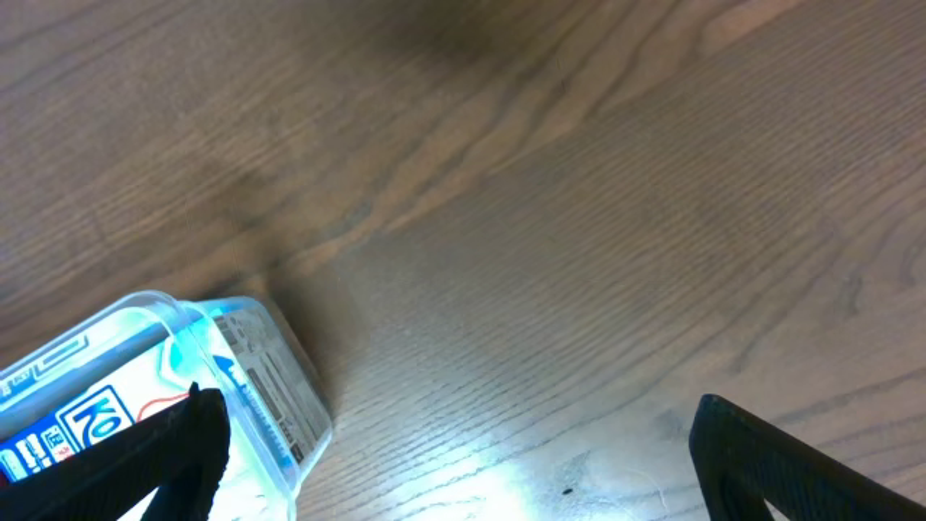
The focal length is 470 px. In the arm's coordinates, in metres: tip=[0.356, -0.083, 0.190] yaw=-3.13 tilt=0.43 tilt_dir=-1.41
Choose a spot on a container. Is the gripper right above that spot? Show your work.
Container: at (117, 369)
Going straight down, the gripper lands at: (481, 314)
Offset right in the picture ≈ -0.218 m
Offset up in the picture ≈ -0.033 m
Picture right, in the arm's axes = (cos(yaw), sin(yaw)) = (cos(-3.13), sin(-3.13)) = (-1.000, -0.012)
Picture up, in the arm's axes = (-sin(yaw), cos(yaw)) = (0.012, -1.000)
Move = offset right * picture right + offset up * picture up = -0.218 * (-1.000, -0.012) + (-0.033) * (0.012, -1.000) = (0.218, 0.036) m
Goal = tip + move = (0.356, -0.083) + (0.218, 0.036) = (0.574, -0.047) m
Distance to move = sqrt(0.218^2 + 0.036^2) = 0.221 m
Lined up (within 0.02 m)? 0.221 >= 0.02, so no
